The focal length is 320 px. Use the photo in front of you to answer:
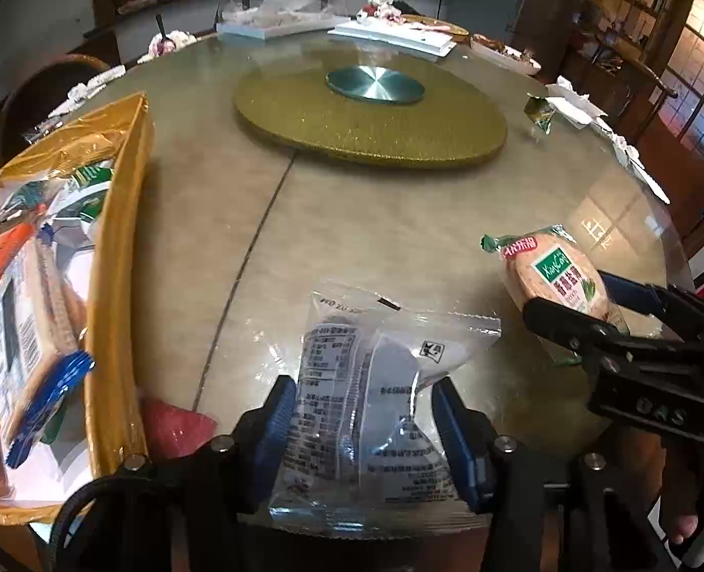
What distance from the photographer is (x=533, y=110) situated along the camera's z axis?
315 mm

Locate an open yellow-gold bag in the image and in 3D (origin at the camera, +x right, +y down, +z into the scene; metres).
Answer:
(116, 221), at (-0.123, -0.035, 0.129)

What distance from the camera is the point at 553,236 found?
173mm

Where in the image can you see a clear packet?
(368, 358)

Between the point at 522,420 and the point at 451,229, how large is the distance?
149 mm

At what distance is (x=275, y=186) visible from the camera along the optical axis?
24.1 centimetres

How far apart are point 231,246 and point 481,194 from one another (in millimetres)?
216

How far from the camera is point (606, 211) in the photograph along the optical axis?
0.290m

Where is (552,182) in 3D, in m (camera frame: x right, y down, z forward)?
(0.228, -0.123, 0.297)

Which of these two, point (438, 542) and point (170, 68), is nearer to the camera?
point (438, 542)

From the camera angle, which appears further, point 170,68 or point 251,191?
point 170,68

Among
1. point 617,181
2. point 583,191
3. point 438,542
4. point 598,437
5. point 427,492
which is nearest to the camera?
point 427,492

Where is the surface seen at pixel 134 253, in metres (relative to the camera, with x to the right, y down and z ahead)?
(-0.163, -0.026, 0.196)

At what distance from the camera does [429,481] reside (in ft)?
0.310

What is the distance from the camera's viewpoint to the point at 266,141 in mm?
274

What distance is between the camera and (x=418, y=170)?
0.269m

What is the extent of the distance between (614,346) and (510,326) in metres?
0.104

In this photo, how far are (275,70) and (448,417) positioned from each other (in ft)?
1.402

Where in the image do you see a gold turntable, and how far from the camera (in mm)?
(368, 123), 270 mm

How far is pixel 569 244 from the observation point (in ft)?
0.558
